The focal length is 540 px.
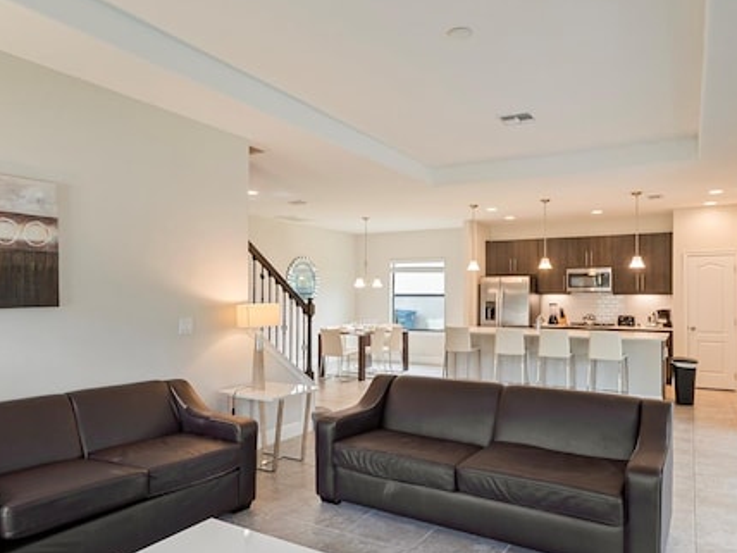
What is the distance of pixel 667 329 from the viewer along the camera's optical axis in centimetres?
835

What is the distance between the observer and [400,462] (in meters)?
3.47

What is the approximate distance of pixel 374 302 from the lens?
11966 millimetres

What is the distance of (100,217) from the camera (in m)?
3.92

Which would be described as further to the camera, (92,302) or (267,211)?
(267,211)

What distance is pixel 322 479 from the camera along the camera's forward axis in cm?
382

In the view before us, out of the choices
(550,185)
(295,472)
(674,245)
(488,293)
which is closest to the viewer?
(295,472)

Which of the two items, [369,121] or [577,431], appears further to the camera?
[369,121]

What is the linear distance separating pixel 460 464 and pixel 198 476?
1612 millimetres

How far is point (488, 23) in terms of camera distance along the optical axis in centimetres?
315

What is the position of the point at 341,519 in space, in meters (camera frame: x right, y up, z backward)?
(-0.17, -1.62, -3.57)

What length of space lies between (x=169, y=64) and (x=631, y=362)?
5889 millimetres

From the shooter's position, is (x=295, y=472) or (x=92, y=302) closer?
(x=92, y=302)

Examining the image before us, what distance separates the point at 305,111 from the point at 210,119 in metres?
0.76

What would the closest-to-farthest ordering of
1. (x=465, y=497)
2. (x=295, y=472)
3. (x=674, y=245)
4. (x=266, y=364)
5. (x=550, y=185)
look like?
(x=465, y=497) → (x=295, y=472) → (x=266, y=364) → (x=550, y=185) → (x=674, y=245)

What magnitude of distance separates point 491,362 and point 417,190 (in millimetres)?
2613

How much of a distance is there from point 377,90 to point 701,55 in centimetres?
223

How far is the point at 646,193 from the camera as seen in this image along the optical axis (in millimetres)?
6881

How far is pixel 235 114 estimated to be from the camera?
13.8ft

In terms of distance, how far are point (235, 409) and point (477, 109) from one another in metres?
3.31

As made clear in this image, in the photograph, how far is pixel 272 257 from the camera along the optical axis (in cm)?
985

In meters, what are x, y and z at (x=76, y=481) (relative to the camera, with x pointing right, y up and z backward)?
(-1.50, -1.06, -2.86)

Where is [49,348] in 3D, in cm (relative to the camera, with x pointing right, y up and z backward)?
(-203, -47, -358)
